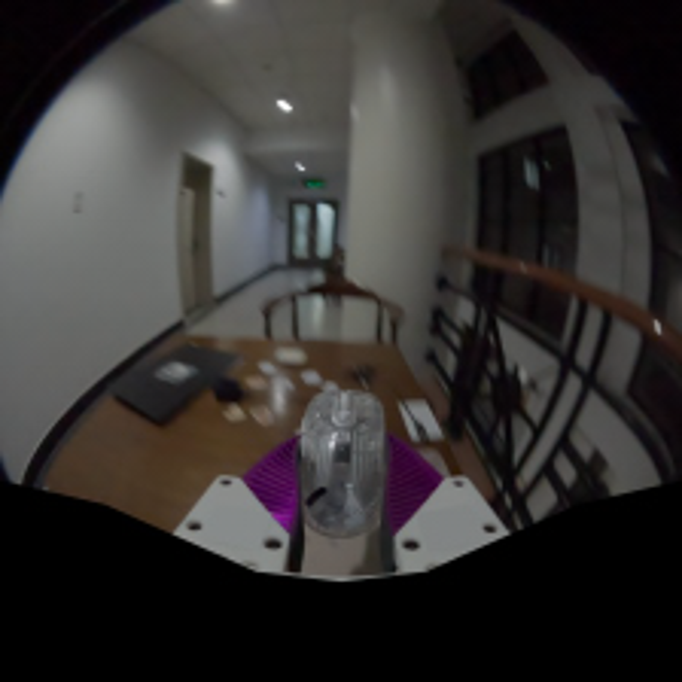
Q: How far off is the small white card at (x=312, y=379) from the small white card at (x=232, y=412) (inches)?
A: about 7.8in
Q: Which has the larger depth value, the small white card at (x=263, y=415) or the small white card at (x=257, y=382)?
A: the small white card at (x=257, y=382)
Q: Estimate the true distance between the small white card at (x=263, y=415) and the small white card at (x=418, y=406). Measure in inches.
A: about 11.8in
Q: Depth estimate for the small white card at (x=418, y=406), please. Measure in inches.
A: about 19.8in
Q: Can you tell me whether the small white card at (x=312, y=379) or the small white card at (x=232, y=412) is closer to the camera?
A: the small white card at (x=232, y=412)
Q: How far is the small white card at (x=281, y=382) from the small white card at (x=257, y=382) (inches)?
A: about 2.1in
